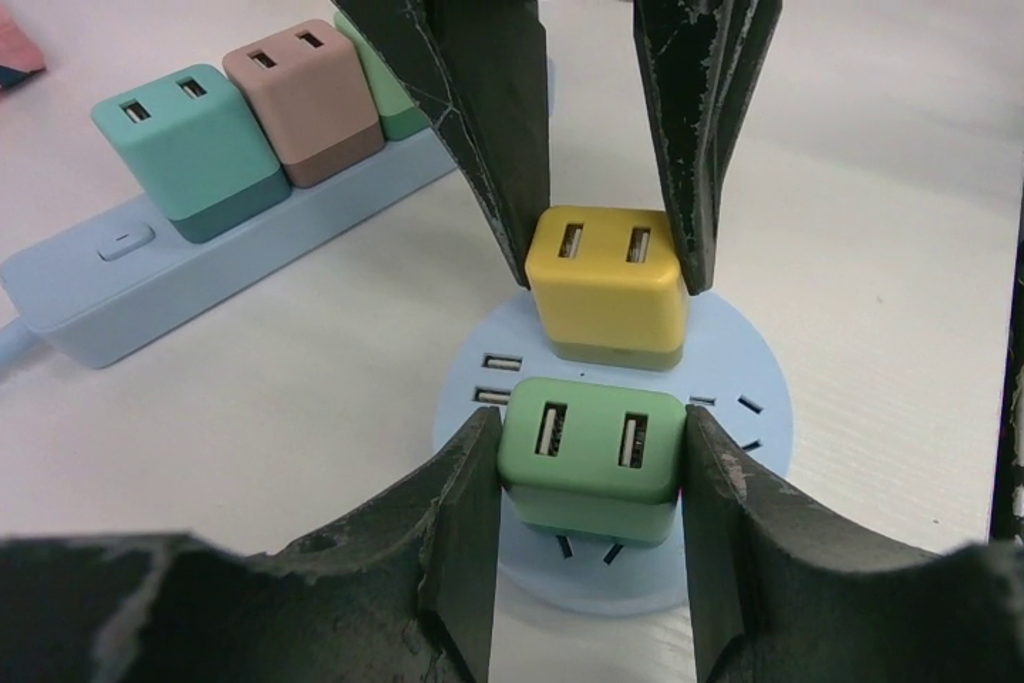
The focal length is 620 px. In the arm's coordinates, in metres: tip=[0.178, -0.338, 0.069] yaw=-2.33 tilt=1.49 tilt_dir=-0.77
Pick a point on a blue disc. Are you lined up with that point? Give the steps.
Blue disc: at (726, 377)
Where the gripper would land, going straight down: (596, 420)
Offset right in the picture ≈ 0.040 m
Offset up in the picture ≈ 0.029 m
Picture right, in the arm's axes = (cos(yaw), sin(yaw)) = (cos(-2.33), sin(-2.33)) = (-0.688, -0.725)
Picture up, in the arm's axes = (-sin(yaw), cos(yaw)) = (0.725, -0.688)
Move = offset right · picture right + offset up · picture up = 0.040 · (-0.688, -0.725) + 0.029 · (0.725, -0.688) = (-0.006, -0.049) m
New position = tip + move = (0.178, -0.338) + (-0.006, -0.049) = (0.172, -0.387) m
Length of the move = √((-0.006)² + (-0.049)²) = 0.049 m
Lined up (within 0.02 m)? 0.049 ≥ 0.02, so no
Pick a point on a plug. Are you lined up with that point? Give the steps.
Plug: at (181, 131)
Where the gripper would land, going straight down: (596, 420)
Offset right in the picture ≈ -0.129 m
Offset up in the picture ≈ 0.094 m
Picture right, in the arm's axes = (cos(yaw), sin(yaw)) = (cos(-2.33), sin(-2.33)) = (-0.688, -0.725)
Picture up, in the arm's axes = (-sin(yaw), cos(yaw)) = (0.725, -0.688)
Move = offset right · picture right + offset up · picture up = -0.129 · (-0.688, -0.725) + 0.094 · (0.725, -0.688) = (0.157, 0.029) m
New position = tip + move = (0.178, -0.338) + (0.157, 0.029) = (0.335, -0.309) m
Length of the move = √(0.157² + 0.029²) = 0.160 m
Lined up (within 0.02 m)? 0.160 ≥ 0.02, so no
